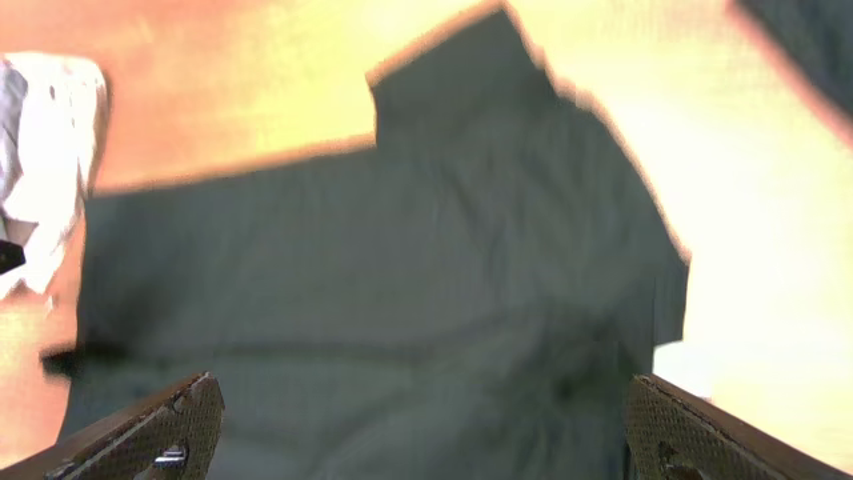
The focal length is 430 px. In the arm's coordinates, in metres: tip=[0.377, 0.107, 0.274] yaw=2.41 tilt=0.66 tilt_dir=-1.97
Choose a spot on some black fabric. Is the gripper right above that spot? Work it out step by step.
Black fabric: at (419, 288)
Spot straight below the gripper: (506, 340)
Error right in the picture ≈ -0.077 m
Error up in the picture ≈ 0.044 m
Picture right, in the arm's axes = (cos(yaw), sin(yaw)) = (cos(2.41), sin(2.41)) = (-0.744, 0.668)
Picture up, in the arm's axes = (-sin(yaw), cos(yaw)) = (-0.668, -0.744)
Move = error right * picture right + error up * picture up = -0.077 * (-0.744, 0.668) + 0.044 * (-0.668, -0.744) = (0.028, -0.084) m
Target = tip + move = (0.377, 0.107) + (0.028, -0.084) = (0.405, 0.023) m
Length of the move = sqrt(0.028^2 + (-0.084)^2) = 0.089 m
Lined up (within 0.02 m)? 0.089 >= 0.02, so no
